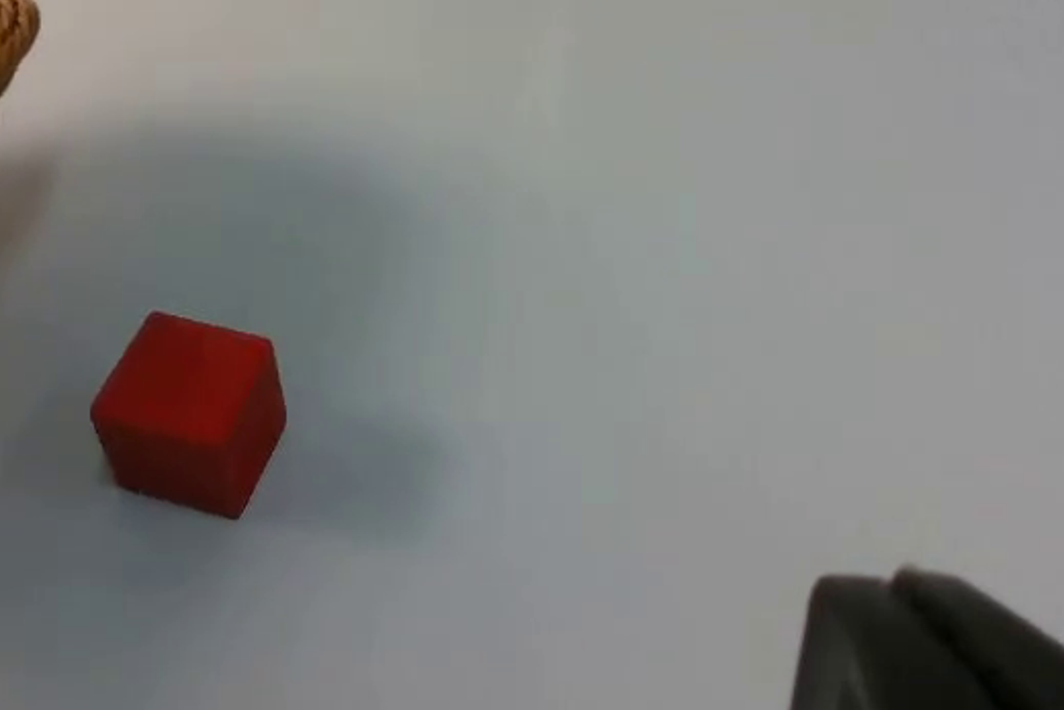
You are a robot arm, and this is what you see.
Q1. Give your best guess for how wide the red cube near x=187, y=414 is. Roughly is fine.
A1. 69 mm

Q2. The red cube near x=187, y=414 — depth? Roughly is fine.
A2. 427 mm

